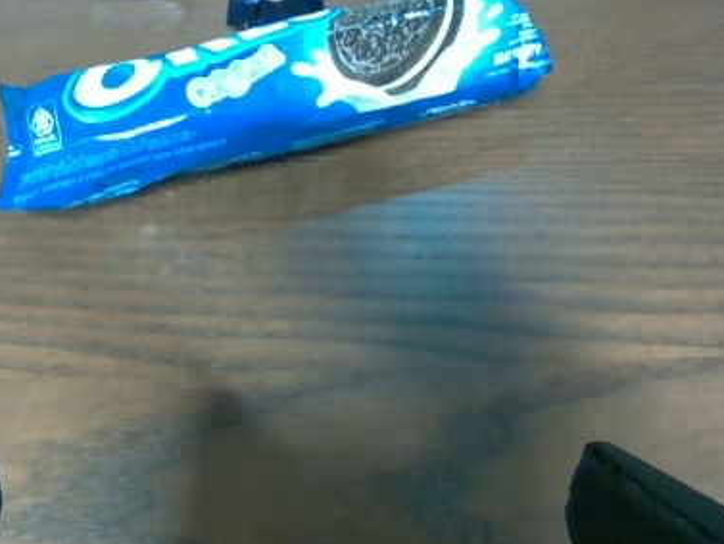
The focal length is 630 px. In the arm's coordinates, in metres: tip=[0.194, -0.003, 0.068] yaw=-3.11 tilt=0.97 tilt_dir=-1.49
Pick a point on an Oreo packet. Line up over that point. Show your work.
Oreo packet: pixel (321, 77)
Spot straight below the gripper: (291, 528)
Gap right in the image ≈ 0.011 m
Gap up in the image ≈ 0.124 m
Image right, in the arm's axes = (cos(yaw), sin(yaw)) = (cos(-3.11), sin(-3.11)) = (-1.000, -0.032)
Image up, in the arm's axes = (-sin(yaw), cos(yaw)) = (0.032, -1.000)
Move = gap right * image right + gap up * image up = 0.011 * (-1.000, -0.032) + 0.124 * (0.032, -1.000) = (-0.007, -0.124) m
Target = tip + move = (0.194, -0.003) + (-0.007, -0.124) = (0.187, -0.127) m
Length of the move = sqrt((-0.007)^2 + (-0.124)^2) = 0.124 m
Lined up before moving (within 0.02 m)? 0.124 >= 0.02, so no
